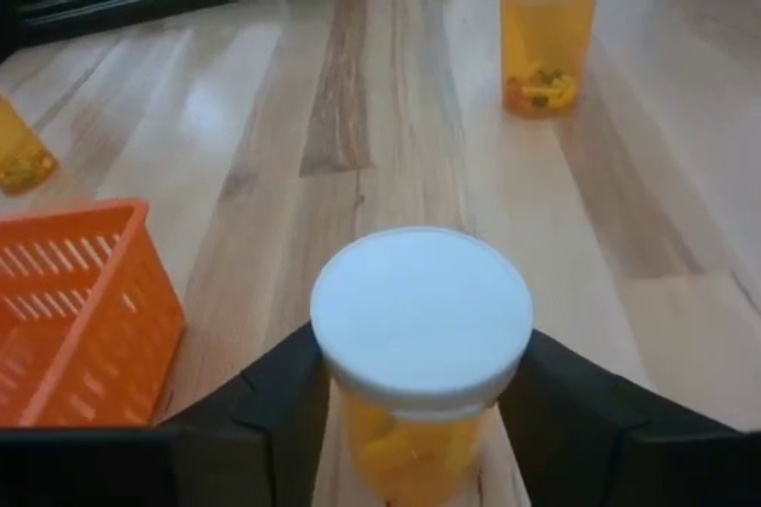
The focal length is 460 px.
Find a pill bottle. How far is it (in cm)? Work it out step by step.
Position in the image: (546, 26)
Endpoints: (502, 58), (585, 58)
Size in the image = 585 − 502 = 83 px
True size ≈ 3.8 cm
Distance from the camera = focal length × true size / size in the image = 460 × 3.8 / 83 = 21.1 cm
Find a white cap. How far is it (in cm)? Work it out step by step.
Position in the image: (420, 302)
Endpoints: (322, 270), (515, 366)
Size in the image = √((515 − 322)² + (366 − 270)²) = 216 px
True size ≈ 4.6 cm
Distance from the camera = focal length × true size / size in the image = 460 × 4.6 / 216 = 9.8 cm
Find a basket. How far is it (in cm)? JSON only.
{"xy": [51, 318], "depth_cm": 20.3}
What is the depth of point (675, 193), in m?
0.188
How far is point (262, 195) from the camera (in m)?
0.241
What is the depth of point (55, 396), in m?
0.115
